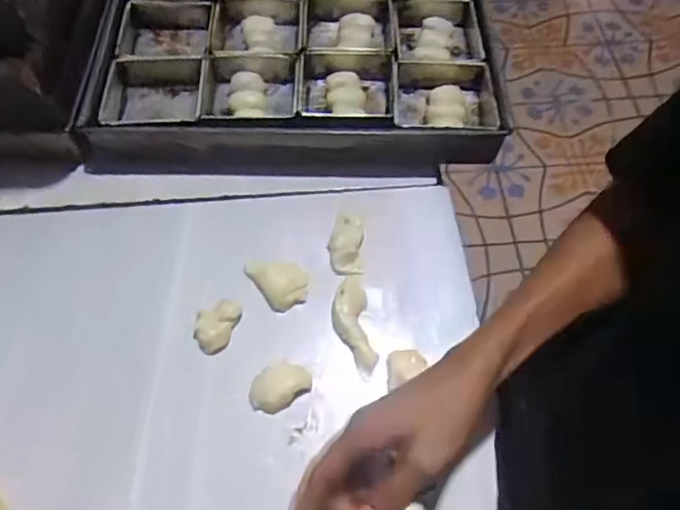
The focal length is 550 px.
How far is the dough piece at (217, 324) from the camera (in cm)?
51.2
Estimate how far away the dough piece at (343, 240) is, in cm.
54.8
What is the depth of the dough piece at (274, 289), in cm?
53.6
